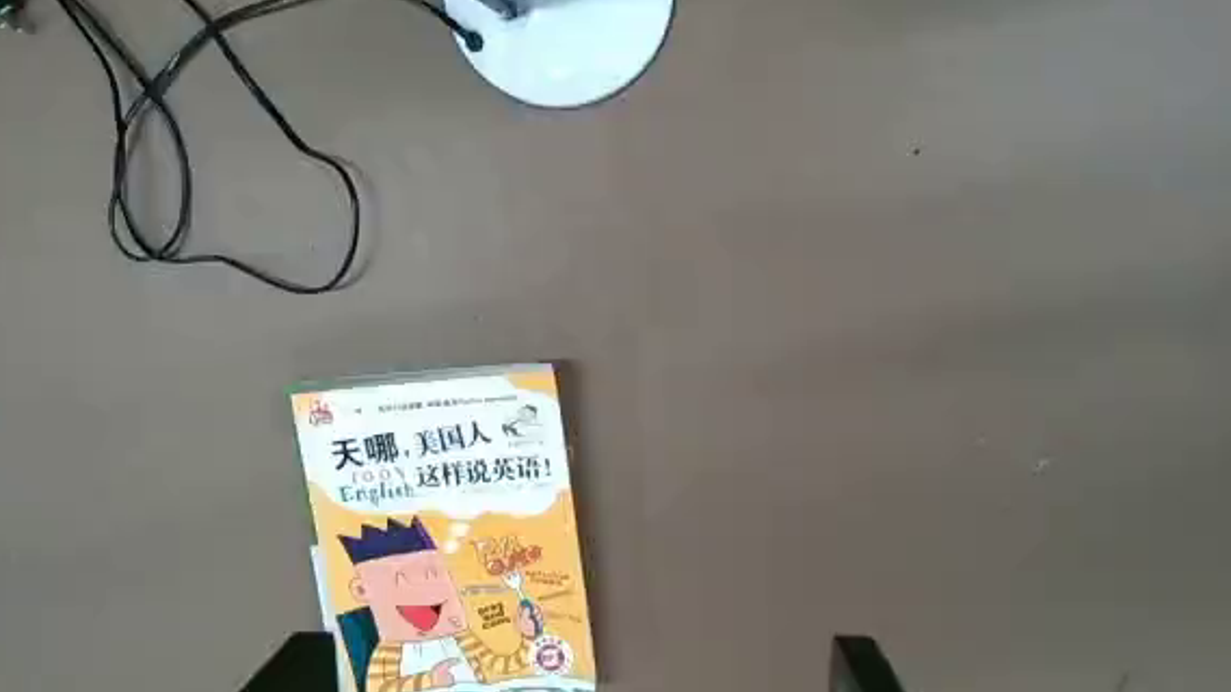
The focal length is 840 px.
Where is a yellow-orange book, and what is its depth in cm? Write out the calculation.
Pixel: (440, 483)
Opposite edges: (312, 562), (576, 527)
Size in pixels = √((576 - 312)² + (562 - 527)²) = 266 px
Actual size ≈ 18.5 cm
Depth = focal length × actual size / size in pixels = 840 × 18.5 / 266 = 58.4 cm
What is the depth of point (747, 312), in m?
0.55
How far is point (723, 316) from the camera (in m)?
0.55
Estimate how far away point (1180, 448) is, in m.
0.55
